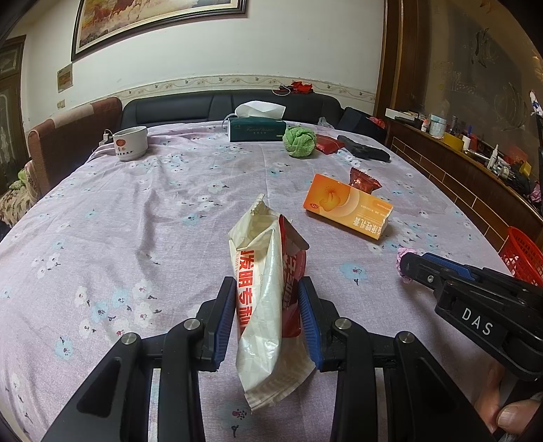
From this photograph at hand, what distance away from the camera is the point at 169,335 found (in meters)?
0.065

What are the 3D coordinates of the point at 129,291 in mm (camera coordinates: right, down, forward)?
(-120, 58, 146)

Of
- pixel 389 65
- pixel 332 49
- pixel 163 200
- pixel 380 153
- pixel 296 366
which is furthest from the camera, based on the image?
pixel 332 49

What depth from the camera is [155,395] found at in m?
0.081

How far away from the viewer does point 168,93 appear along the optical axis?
1.475 meters

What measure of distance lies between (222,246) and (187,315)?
0.082 m

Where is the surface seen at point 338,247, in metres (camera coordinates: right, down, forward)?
(0.072, 0.028, 0.220)

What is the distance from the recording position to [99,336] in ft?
0.348

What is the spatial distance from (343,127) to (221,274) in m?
1.434

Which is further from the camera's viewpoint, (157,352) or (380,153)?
(380,153)

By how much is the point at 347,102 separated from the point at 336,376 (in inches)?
76.20

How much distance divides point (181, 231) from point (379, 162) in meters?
0.501

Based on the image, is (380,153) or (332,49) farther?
(332,49)

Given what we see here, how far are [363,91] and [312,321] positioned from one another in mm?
2007

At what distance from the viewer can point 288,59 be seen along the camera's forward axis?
138.5 centimetres

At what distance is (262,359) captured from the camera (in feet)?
0.261

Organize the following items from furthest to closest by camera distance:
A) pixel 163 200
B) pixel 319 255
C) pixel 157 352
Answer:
pixel 163 200 → pixel 319 255 → pixel 157 352

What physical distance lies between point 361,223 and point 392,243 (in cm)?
5.2

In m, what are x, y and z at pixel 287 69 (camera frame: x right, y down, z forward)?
(0.132, -1.236, 1.435)

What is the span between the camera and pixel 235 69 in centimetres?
142.2

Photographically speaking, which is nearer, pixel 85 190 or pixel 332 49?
pixel 85 190

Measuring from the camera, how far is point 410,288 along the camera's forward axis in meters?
0.176

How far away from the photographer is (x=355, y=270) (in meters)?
0.194
